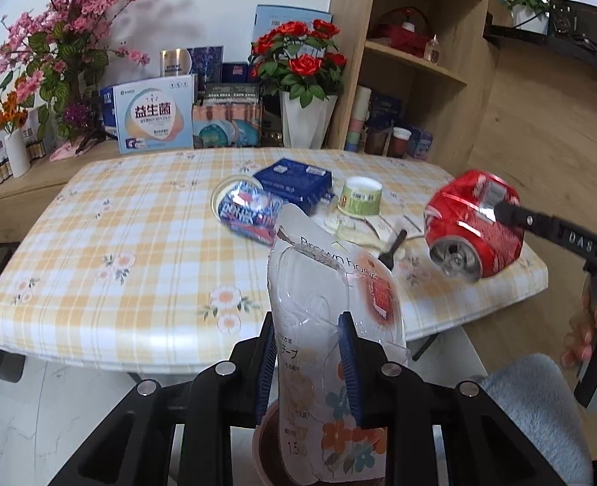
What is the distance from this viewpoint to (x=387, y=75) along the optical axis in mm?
916

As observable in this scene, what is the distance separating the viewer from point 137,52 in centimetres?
62.9

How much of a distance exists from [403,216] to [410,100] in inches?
31.91

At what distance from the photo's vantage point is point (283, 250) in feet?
0.454

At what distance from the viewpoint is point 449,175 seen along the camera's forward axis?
80.0cm

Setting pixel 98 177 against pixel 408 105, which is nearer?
pixel 98 177

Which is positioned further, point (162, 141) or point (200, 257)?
point (162, 141)

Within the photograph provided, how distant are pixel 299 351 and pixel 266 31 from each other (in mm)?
1004

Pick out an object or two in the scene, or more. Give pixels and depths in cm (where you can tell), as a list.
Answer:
- clear plastic hook package (335, 304)
- black fork (390, 252): 39.6 cm

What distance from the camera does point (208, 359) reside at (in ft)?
0.850

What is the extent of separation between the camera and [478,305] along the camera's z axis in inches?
14.03

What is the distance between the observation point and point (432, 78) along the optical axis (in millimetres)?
811

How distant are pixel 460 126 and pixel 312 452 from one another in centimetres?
101.5

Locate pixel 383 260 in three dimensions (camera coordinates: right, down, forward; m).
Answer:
(0.126, 0.026, 0.379)

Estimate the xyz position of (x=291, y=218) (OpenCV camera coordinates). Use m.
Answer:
(-0.004, -0.015, 0.156)

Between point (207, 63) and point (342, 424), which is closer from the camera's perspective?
point (342, 424)

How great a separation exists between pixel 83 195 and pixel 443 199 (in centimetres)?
66.5

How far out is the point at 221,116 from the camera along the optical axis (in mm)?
651
